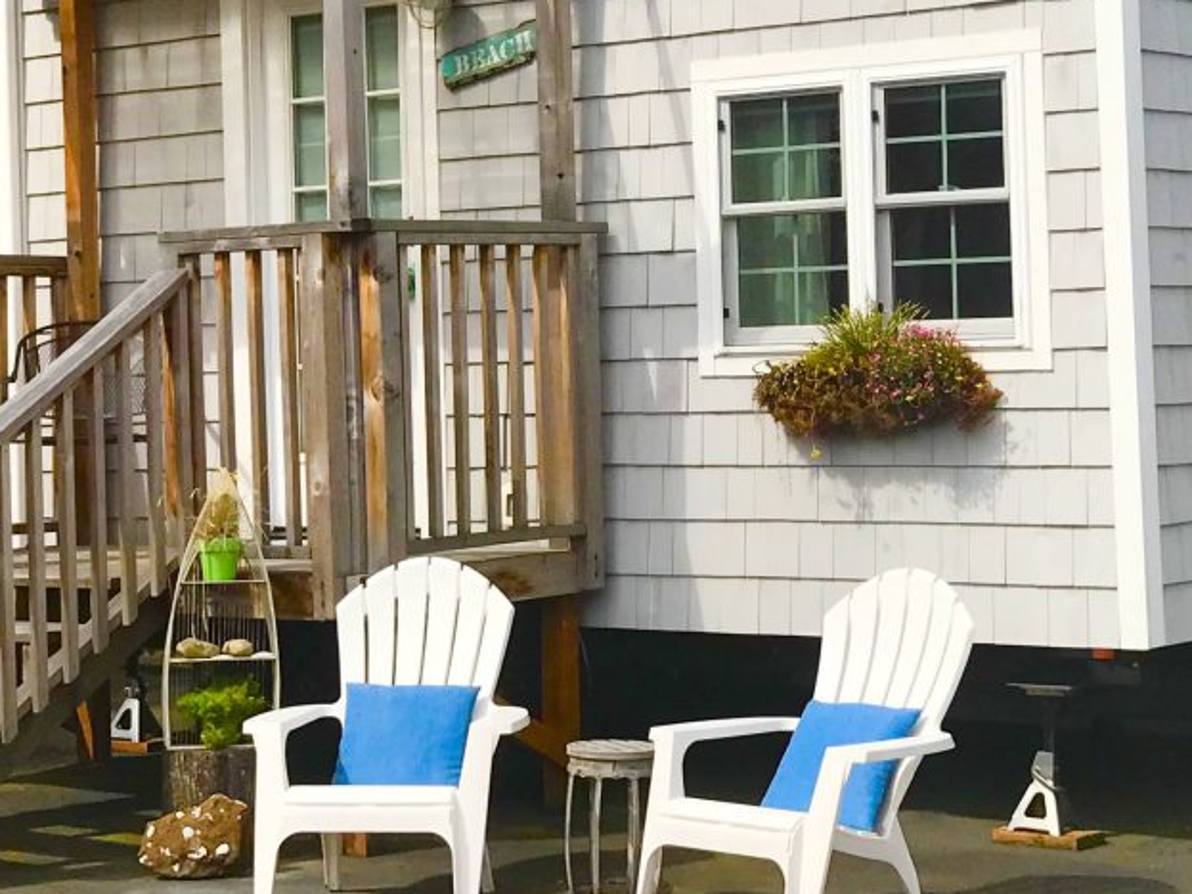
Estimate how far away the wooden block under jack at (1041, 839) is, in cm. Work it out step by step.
Edges: (990, 834), (1106, 842)
True size ≈ 37.0 cm
Size in pixels = √((1106 - 990)² + (842 - 834)²) = 116 px
Focal length ≈ 2660 px
Distance from the camera = focal length · true size / size in pixels = 2660 · 37.0 / 116 = 848.4 cm
